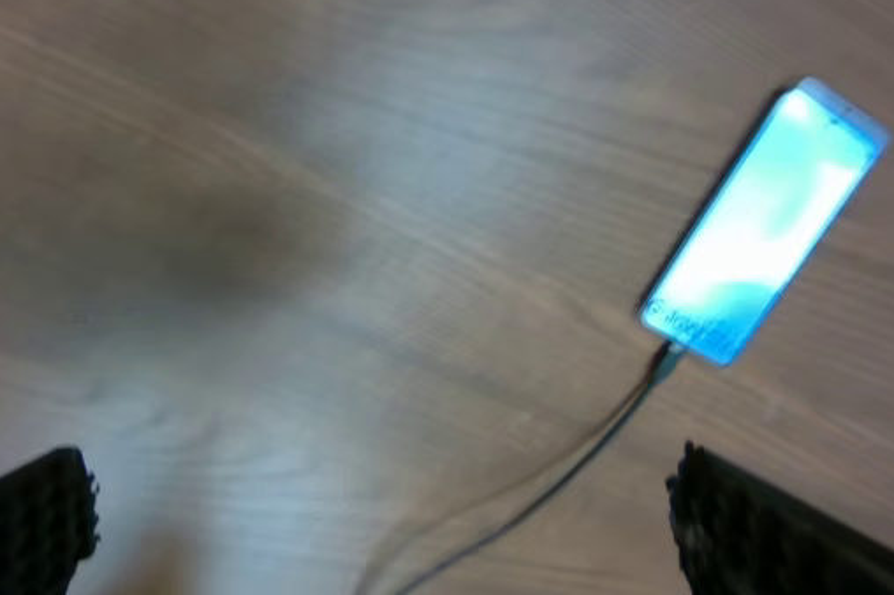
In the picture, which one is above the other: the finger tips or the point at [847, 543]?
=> the finger tips
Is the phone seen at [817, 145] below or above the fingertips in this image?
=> above
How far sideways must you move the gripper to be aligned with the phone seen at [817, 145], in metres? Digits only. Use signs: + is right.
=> +0.260
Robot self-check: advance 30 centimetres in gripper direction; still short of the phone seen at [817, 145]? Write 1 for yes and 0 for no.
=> 0
